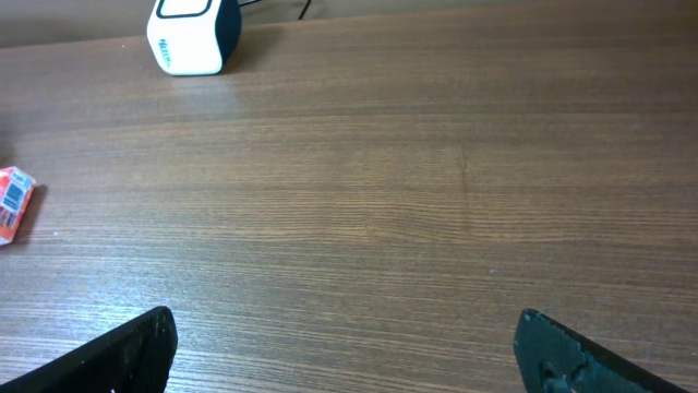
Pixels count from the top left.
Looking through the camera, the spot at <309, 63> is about 43.6cm away.
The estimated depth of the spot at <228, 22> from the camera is 43.8cm.
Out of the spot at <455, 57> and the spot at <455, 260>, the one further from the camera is the spot at <455, 57>.
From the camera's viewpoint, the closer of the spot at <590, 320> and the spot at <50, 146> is the spot at <590, 320>.
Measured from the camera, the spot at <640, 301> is 21.0cm away.
